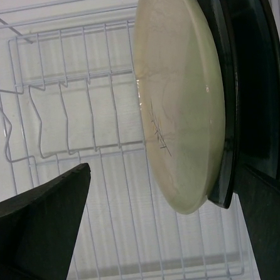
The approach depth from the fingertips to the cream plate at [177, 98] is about 71 millimeters.
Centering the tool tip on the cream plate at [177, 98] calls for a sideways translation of 13 millimeters to the right.
